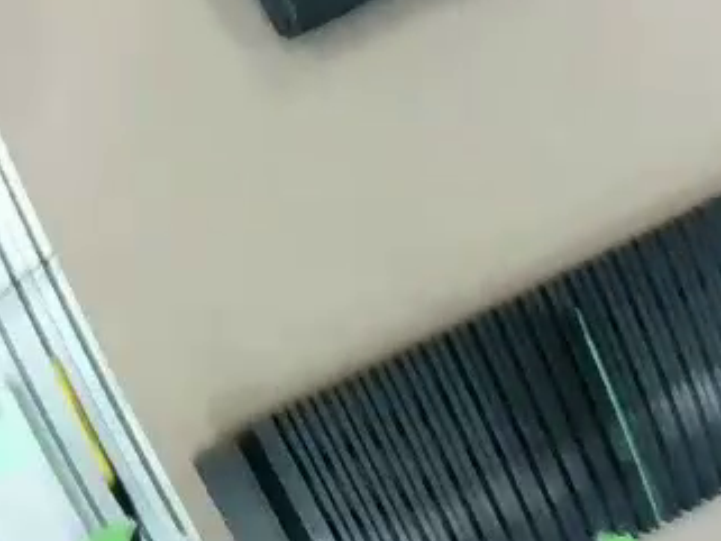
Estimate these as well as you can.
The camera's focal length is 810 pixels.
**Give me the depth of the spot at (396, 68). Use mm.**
475

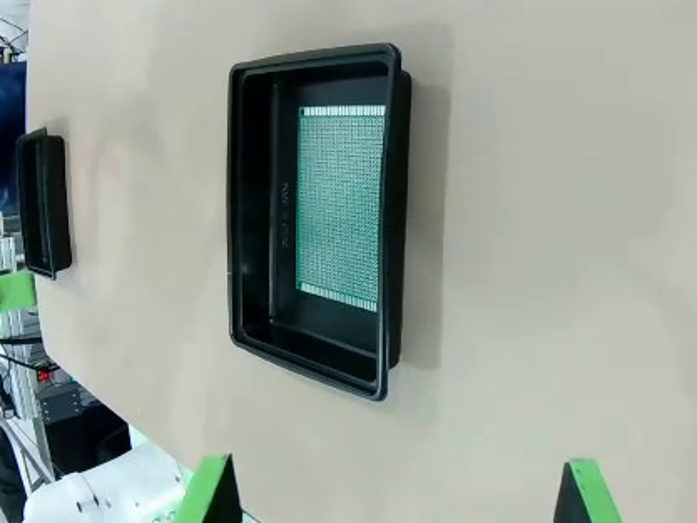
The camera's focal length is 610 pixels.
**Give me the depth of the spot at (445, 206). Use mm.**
308

